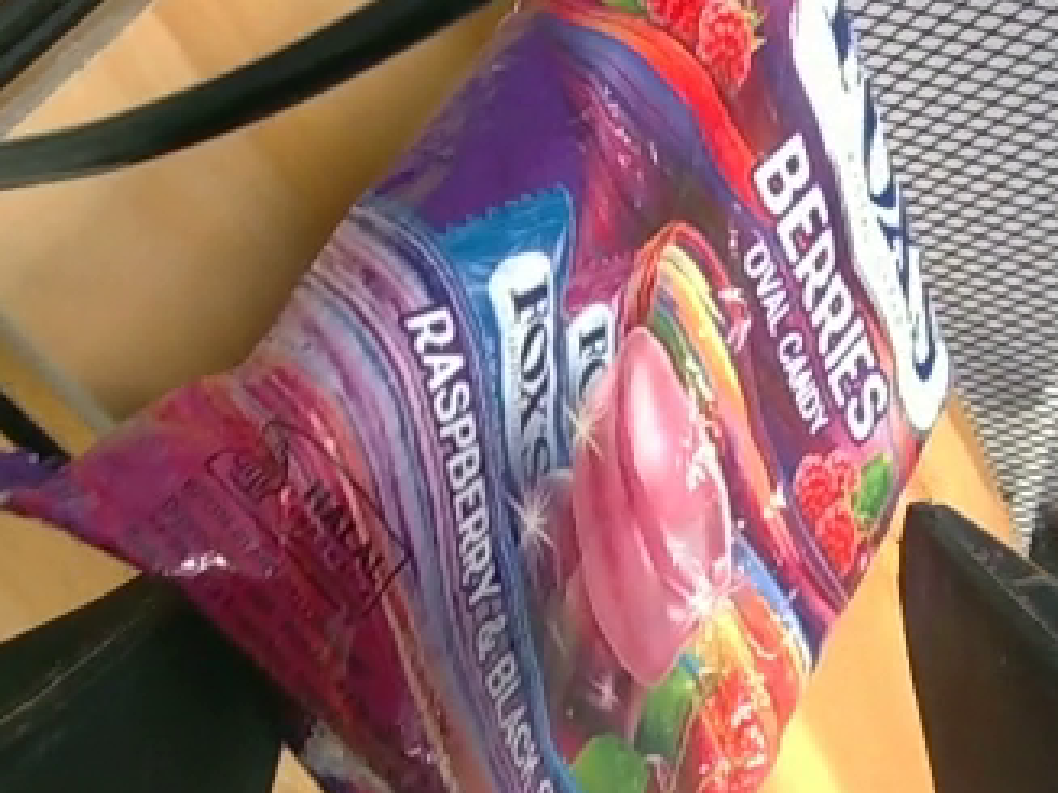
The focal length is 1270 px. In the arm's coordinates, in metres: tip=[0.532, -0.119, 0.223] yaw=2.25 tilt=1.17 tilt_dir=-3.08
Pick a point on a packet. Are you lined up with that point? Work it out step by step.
Packet: pixel (535, 500)
Going straight down, the gripper lands at: (601, 537)
Error right in the image ~ -0.018 m
Error up in the image ~ 0.006 m
Image right, in the arm's axes = (cos(yaw), sin(yaw)) = (cos(2.25), sin(2.25)) = (-0.628, 0.778)
Image up, in the arm's axes = (-sin(yaw), cos(yaw)) = (-0.778, -0.628)
Move = error right * image right + error up * image up = -0.018 * (-0.628, 0.778) + 0.006 * (-0.778, -0.628) = (0.007, -0.018) m
Target = tip + move = (0.532, -0.119) + (0.007, -0.018) = (0.539, -0.137) m
Distance to move = sqrt(0.007**2 + (-0.018)**2) = 0.019 m
Lined up (within 0.02 m)? 0.019 < 0.02, so yes
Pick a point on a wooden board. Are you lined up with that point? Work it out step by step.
Wooden board: pixel (111, 289)
Going straight down, the gripper lands at: (601, 537)
Error right in the image ~ -0.041 m
Error up in the image ~ 0.028 m
Image right, in the arm's axes = (cos(yaw), sin(yaw)) = (cos(2.25), sin(2.25)) = (-0.628, 0.778)
Image up, in the arm's axes = (-sin(yaw), cos(yaw)) = (-0.778, -0.628)
Move = error right * image right + error up * image up = -0.041 * (-0.628, 0.778) + 0.028 * (-0.778, -0.628) = (0.004, -0.049) m
Target = tip + move = (0.532, -0.119) + (0.004, -0.049) = (0.536, -0.168) m
Distance to move = sqrt(0.004**2 + (-0.049)**2) = 0.049 m
Lined up (within 0.02 m)? 0.049 >= 0.02, so no
